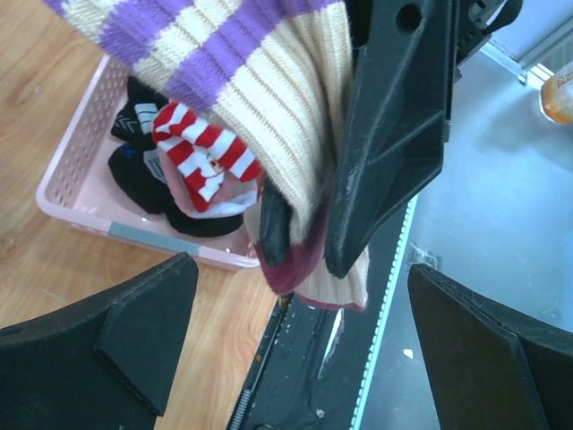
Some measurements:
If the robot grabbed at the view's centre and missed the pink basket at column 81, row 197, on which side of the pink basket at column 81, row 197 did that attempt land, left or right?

Right.

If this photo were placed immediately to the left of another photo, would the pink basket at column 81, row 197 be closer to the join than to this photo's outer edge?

No.

